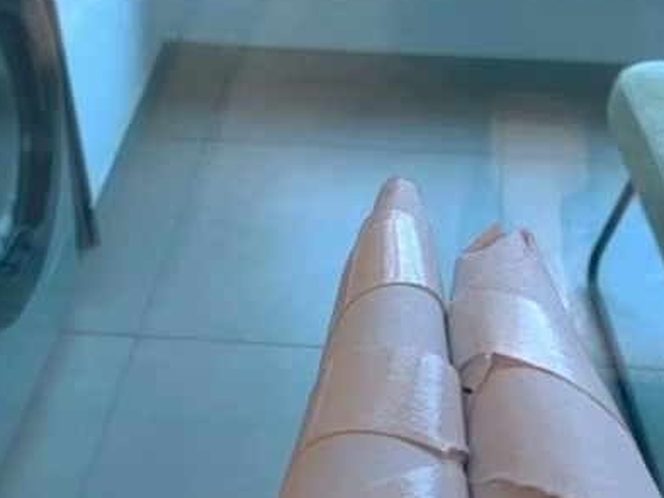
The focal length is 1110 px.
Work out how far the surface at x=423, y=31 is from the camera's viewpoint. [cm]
74.9 centimetres
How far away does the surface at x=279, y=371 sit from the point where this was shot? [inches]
38.1 inches
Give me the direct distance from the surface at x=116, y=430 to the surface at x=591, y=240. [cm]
48.8 centimetres
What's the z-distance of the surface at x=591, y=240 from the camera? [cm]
83.2 centimetres
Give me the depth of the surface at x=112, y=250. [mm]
908 millimetres
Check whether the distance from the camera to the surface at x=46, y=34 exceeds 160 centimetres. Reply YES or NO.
NO
